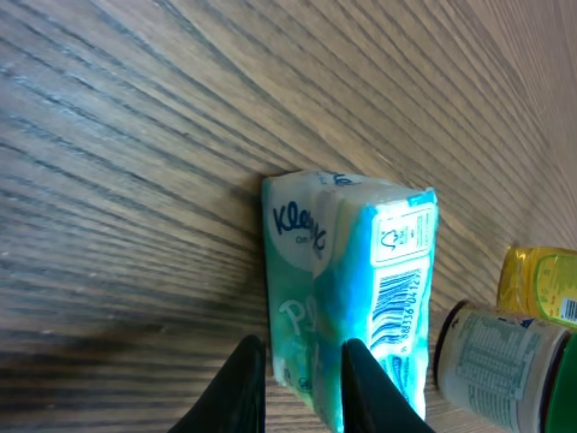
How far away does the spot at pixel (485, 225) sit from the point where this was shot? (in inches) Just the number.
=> 10.2
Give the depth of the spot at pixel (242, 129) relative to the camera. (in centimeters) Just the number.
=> 11.7
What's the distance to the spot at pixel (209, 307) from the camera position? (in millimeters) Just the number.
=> 119
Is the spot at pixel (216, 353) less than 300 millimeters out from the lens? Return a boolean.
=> True
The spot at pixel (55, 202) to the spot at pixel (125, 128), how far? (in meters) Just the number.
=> 0.023
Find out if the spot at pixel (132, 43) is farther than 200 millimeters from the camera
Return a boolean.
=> False
